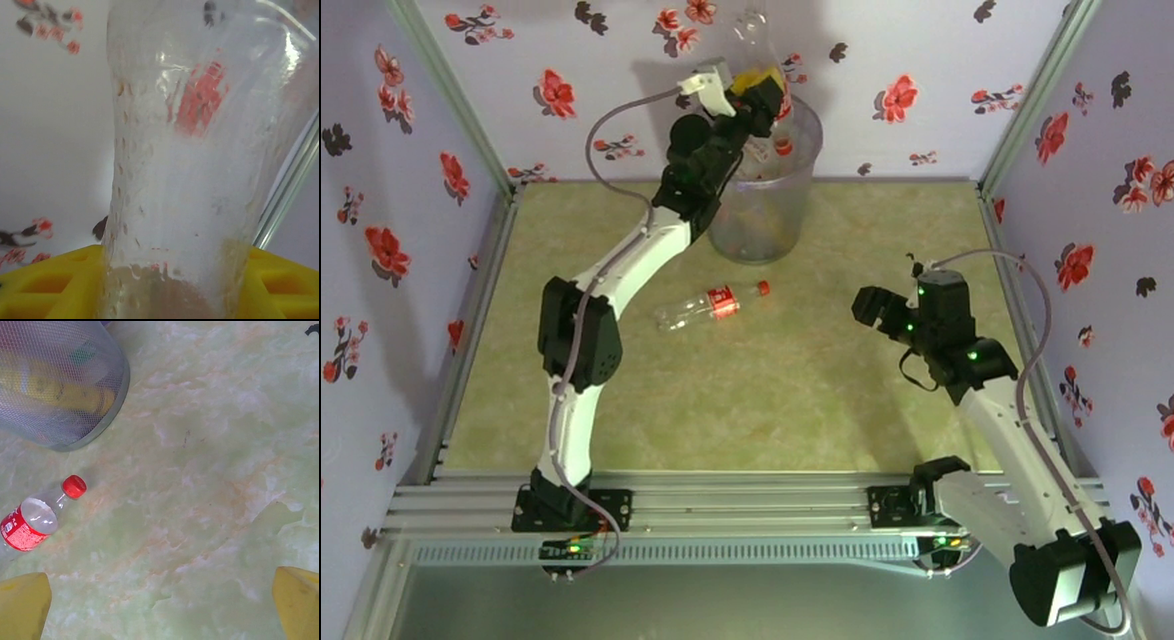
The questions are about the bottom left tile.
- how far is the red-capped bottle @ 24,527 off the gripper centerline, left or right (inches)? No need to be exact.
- Left by 7 inches
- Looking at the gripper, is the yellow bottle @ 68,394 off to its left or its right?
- Left
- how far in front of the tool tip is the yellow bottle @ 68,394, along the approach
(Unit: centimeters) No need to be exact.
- 28 centimeters
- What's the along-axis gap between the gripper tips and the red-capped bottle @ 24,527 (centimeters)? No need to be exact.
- 22 centimeters
